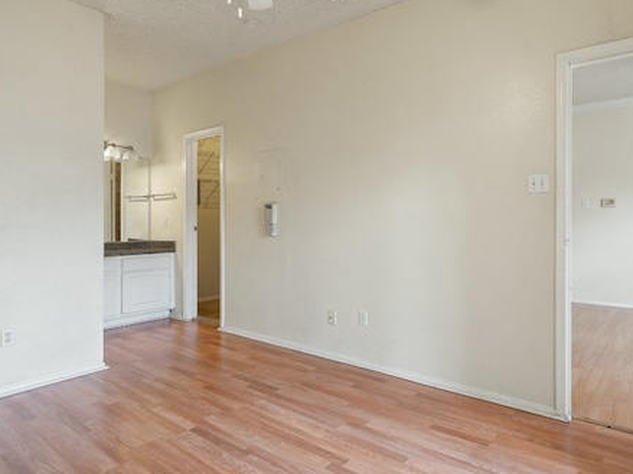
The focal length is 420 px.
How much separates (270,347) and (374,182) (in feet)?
6.01

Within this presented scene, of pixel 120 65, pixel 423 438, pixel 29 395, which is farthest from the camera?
pixel 120 65

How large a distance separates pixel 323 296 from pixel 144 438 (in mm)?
1745

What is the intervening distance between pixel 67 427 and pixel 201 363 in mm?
1128

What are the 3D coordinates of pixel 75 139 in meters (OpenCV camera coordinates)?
(-1.84, -0.76, 3.31)

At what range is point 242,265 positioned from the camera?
4384 mm

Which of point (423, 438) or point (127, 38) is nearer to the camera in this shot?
point (423, 438)

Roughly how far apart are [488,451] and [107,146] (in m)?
4.92

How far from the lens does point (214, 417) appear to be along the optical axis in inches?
102

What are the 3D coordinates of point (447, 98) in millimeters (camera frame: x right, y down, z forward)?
(925, -974, 2864)

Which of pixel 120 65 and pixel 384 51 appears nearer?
pixel 384 51

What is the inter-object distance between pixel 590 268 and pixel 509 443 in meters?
4.50

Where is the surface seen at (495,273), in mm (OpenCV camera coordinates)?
(1177, 233, 2714)

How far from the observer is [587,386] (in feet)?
9.45

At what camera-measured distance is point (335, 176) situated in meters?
3.56

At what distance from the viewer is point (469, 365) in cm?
284

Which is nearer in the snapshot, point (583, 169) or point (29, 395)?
point (29, 395)

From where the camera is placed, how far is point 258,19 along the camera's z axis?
132 inches

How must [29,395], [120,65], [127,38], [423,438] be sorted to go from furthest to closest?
[120,65] > [127,38] > [29,395] > [423,438]

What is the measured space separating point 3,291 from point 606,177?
263 inches

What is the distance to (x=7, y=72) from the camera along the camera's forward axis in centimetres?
297

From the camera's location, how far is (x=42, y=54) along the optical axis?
312 cm

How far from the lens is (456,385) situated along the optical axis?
290 cm
